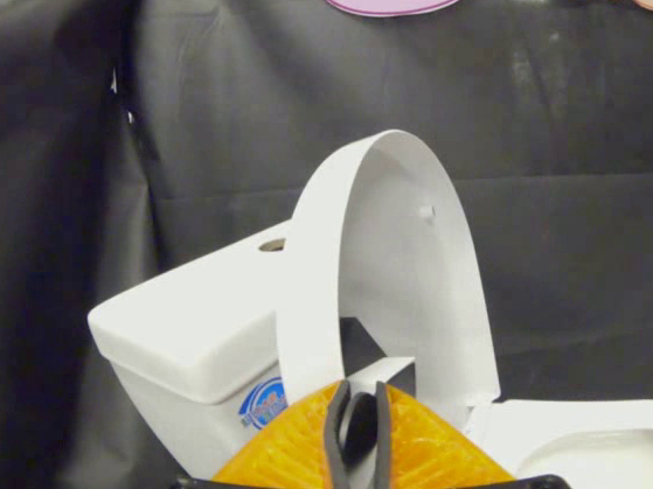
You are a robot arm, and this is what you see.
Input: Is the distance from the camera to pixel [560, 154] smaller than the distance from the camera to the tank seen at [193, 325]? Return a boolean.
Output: false
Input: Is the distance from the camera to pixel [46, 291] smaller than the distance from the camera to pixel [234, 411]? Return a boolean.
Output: false
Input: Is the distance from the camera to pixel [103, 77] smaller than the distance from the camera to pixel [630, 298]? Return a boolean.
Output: true
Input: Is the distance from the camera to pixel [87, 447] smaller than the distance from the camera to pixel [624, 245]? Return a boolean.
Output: true
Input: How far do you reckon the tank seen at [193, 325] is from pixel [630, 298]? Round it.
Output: My estimate is 77cm.
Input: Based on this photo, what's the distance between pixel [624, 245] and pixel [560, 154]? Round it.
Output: 24cm or so.
